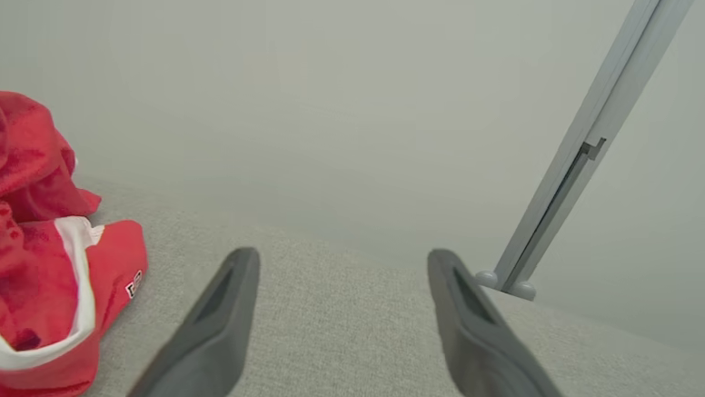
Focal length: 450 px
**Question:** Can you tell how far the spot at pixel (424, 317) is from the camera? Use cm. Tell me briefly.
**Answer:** Maybe 36.1 cm.

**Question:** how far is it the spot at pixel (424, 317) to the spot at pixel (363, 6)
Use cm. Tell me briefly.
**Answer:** Just about 44.1 cm.

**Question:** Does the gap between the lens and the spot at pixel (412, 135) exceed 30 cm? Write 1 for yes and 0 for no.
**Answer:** 1

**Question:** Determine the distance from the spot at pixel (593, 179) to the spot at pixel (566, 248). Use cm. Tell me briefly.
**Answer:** Around 12.2 cm, point to point.

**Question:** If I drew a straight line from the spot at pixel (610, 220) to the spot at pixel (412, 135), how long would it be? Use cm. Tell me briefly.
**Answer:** roughly 34.1 cm

